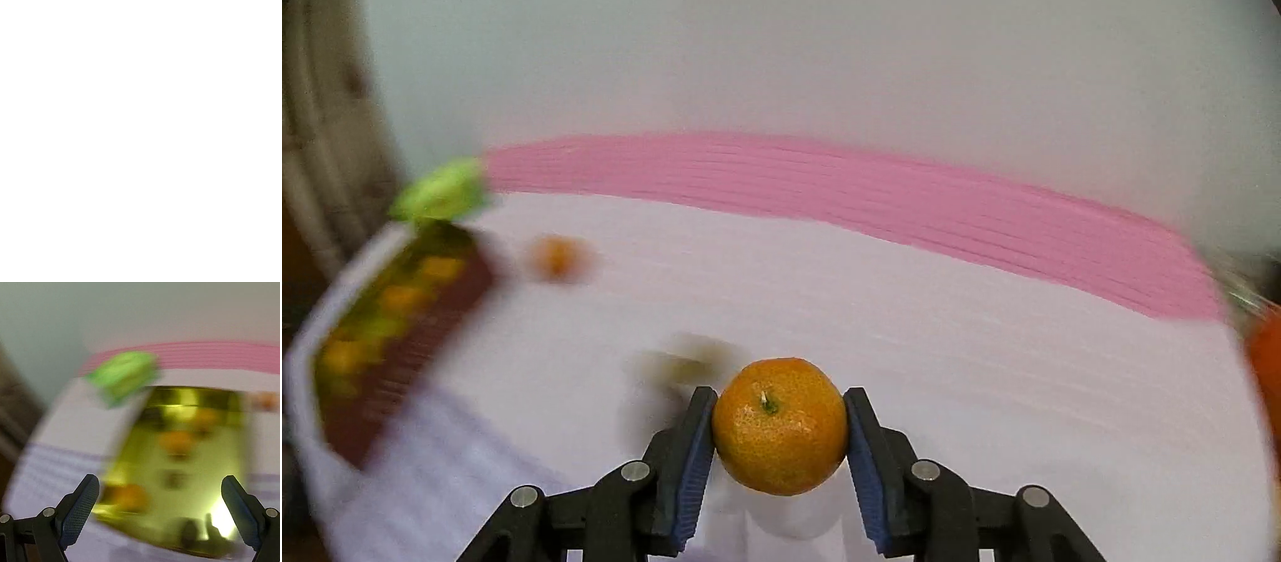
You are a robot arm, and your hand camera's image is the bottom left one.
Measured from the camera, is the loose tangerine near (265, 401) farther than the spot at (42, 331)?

Nope

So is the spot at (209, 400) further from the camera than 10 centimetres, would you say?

Yep

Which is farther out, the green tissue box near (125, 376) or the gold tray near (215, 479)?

The green tissue box

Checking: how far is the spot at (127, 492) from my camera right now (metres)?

~0.208 metres

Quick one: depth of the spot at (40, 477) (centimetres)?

~30.6 centimetres

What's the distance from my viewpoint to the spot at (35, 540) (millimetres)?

~50 millimetres

